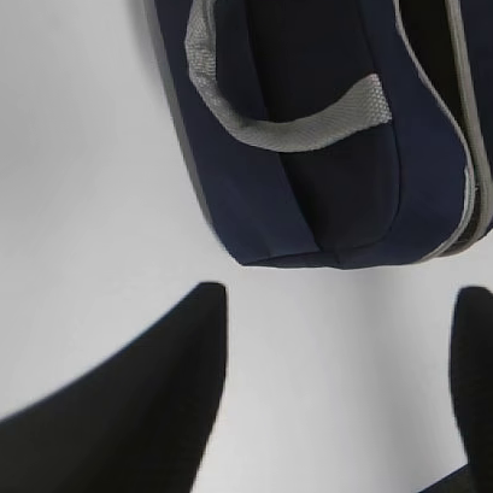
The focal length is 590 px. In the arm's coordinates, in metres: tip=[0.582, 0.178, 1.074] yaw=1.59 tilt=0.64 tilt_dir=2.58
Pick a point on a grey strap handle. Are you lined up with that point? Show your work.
Grey strap handle: at (264, 123)
Spot straight below the gripper: (164, 293)
Gap right in the image: about 0.026 m
Gap up in the image: about 0.087 m
Image right, in the arm's axes = (cos(yaw), sin(yaw)) = (cos(1.59), sin(1.59)) = (-0.019, 1.000)
Image up, in the arm's axes = (-sin(yaw), cos(yaw)) = (-1.000, -0.019)
Move = gap right * image right + gap up * image up = 0.026 * (-0.019, 1.000) + 0.087 * (-1.000, -0.019) = (-0.087, 0.024) m
Target = tip + move = (0.582, 0.178) + (-0.087, 0.024) = (0.495, 0.202) m
Length of the move = sqrt((-0.087)^2 + 0.024^2) = 0.090 m
Lined up (within 0.02 m)? 0.090 >= 0.02, so no
